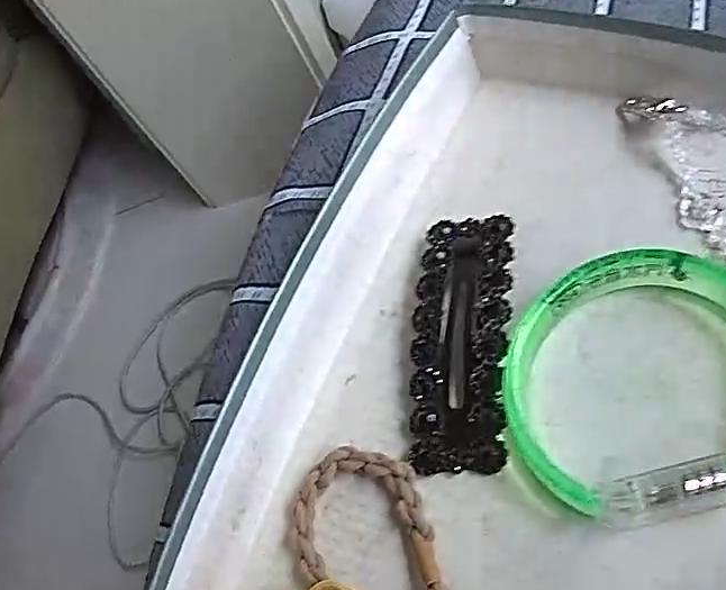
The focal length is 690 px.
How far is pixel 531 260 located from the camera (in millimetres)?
206

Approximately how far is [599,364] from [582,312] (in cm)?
1.7

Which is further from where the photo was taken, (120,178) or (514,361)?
(120,178)

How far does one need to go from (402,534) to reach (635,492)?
2.52 inches

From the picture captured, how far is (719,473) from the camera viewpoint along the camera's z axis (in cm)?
14.5

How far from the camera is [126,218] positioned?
1172mm

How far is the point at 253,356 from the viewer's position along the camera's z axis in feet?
0.622

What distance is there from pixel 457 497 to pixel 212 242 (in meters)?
0.934

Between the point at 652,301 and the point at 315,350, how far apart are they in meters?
0.101

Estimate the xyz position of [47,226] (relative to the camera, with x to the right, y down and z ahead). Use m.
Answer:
(-0.530, -0.133, 1.078)

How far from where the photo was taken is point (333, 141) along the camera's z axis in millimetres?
266

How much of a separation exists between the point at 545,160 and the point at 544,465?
0.109 m

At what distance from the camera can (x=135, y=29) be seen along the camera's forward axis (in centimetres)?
78.9

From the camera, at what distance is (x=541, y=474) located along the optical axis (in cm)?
16.2

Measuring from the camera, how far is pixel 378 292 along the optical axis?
223 mm

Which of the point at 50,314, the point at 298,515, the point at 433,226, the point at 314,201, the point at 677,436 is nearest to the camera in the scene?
the point at 677,436

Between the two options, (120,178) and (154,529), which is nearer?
(154,529)

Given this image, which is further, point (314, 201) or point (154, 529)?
point (154, 529)

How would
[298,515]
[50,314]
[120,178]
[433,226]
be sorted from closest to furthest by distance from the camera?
[298,515] < [433,226] < [50,314] < [120,178]

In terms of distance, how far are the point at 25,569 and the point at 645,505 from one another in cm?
104.2

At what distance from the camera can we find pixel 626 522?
6.19 inches

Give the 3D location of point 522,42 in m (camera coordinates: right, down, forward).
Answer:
(0.051, -0.091, 0.231)

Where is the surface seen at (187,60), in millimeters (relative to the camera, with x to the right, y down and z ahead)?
(-234, -303, 839)
